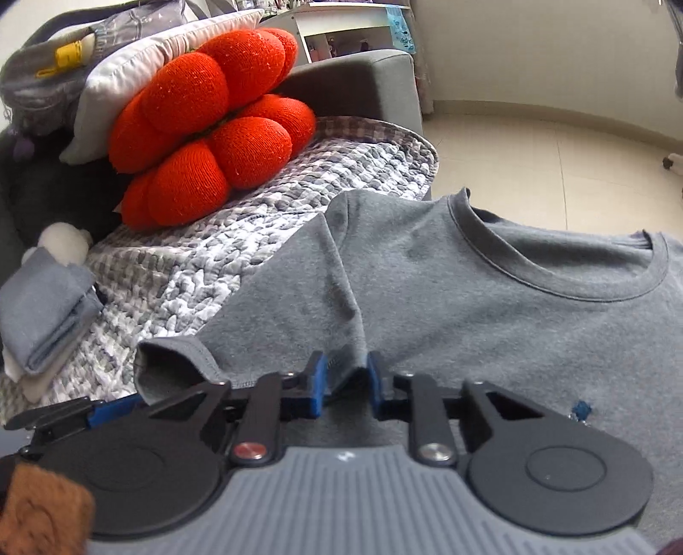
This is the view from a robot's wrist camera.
camera depth of point (x=611, y=211):
30.0 inches.
point (x=194, y=276)-point (x=267, y=263) closer to camera:
Point (x=267, y=263).
closest between point (x=411, y=362) and point (x=528, y=243):
Point (x=411, y=362).
measured depth of point (x=587, y=303):
5.8 inches.
estimated depth of point (x=508, y=179):
40.5 inches.
